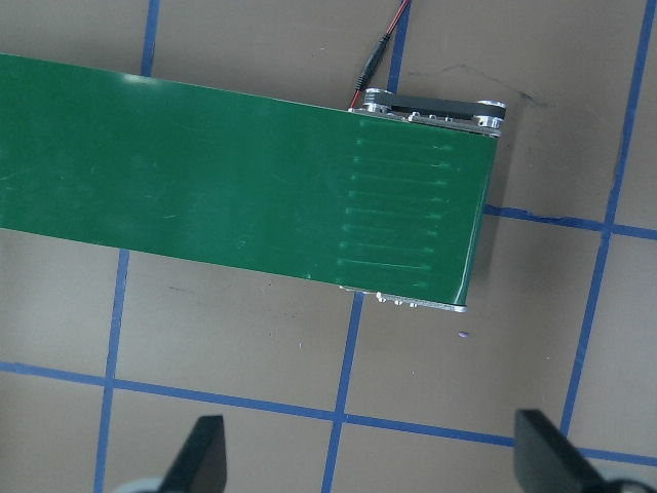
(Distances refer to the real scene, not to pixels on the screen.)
[request] Give me the direct distance from pixel (236,229) to pixel (63,99).
[reply] About 18.1 cm
[request] please estimate depth for pixel (236,229)
[reply] About 40.8 cm
[request] Distance, pixel (337,251) to pixel (434,408)?
[reply] About 21.6 cm
[request] How long would a straight line from pixel (530,20) to pixel (456,318) be?
[reply] About 30.4 cm
